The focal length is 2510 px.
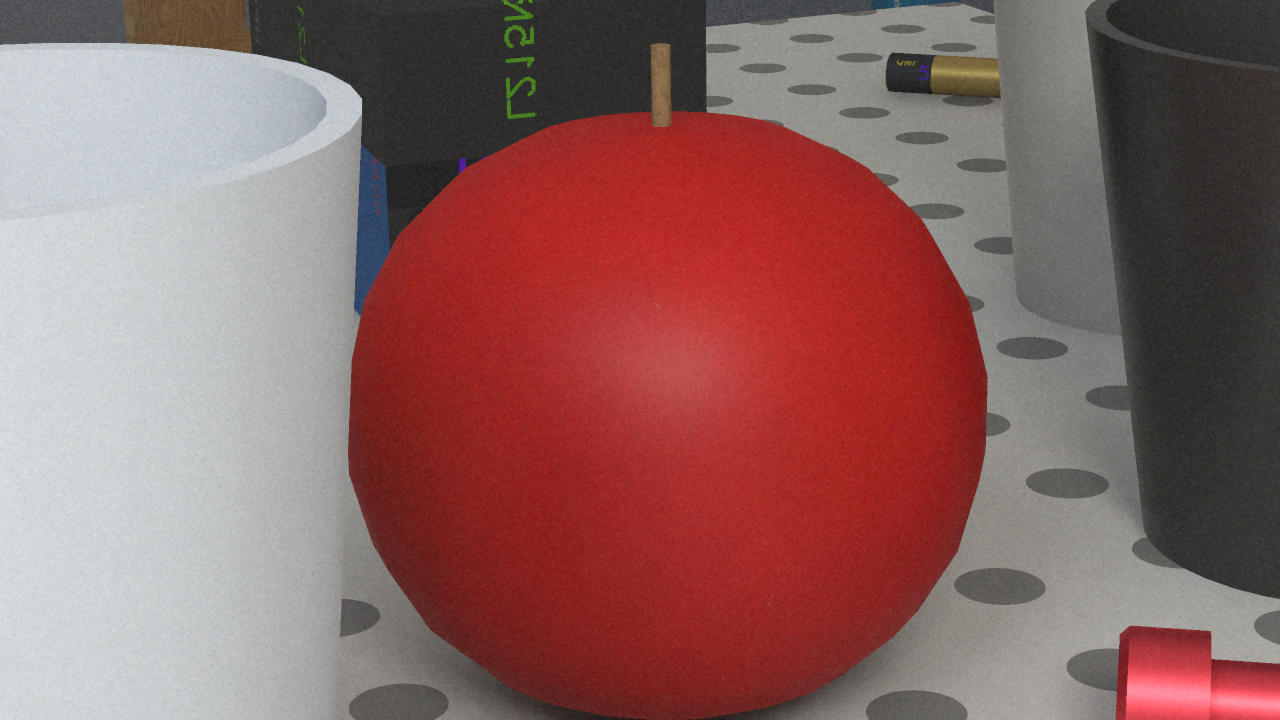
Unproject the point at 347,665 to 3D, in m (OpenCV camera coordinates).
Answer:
(-0.041, 0.042, 0.349)

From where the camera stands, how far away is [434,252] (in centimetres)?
30.9

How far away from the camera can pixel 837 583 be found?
0.987ft

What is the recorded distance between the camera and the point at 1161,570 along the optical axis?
1.232 feet

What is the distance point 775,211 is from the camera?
0.302 metres

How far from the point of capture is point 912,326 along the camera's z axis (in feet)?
0.998

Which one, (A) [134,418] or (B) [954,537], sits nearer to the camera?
(A) [134,418]

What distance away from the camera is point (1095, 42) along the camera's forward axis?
0.360 metres

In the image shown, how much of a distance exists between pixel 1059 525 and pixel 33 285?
0.239 metres

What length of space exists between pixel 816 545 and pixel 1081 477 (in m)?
0.126

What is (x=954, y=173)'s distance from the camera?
0.598m

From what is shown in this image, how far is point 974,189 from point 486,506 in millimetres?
308

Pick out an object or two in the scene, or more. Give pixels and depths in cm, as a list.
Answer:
- battery (943, 75): 67.1 cm

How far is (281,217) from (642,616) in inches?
4.46

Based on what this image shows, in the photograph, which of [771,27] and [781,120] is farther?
[771,27]

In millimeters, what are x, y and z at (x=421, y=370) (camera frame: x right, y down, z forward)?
(-26, 1, 302)

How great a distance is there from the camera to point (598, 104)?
1.549 ft

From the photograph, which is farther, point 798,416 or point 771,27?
point 771,27
